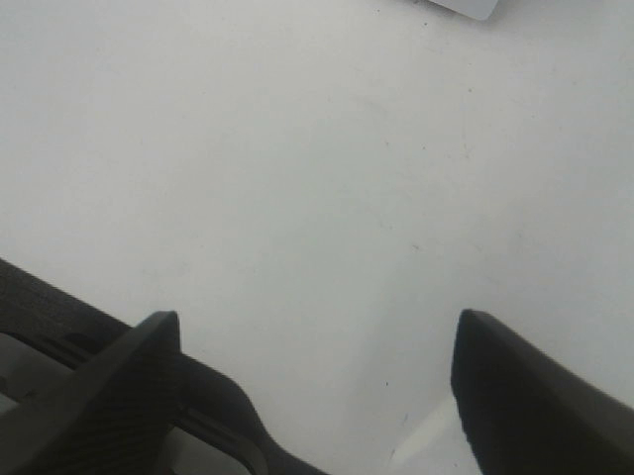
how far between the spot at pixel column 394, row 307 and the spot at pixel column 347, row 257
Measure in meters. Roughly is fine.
Estimated: 0.05 meters.
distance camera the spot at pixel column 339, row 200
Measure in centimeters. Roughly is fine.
Approximately 37 centimeters.
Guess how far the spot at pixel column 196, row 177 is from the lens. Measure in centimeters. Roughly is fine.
Its depth is about 37 centimeters.
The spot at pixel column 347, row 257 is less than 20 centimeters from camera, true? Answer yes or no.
no
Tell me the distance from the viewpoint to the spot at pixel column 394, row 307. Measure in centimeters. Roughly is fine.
Close to 35 centimeters.
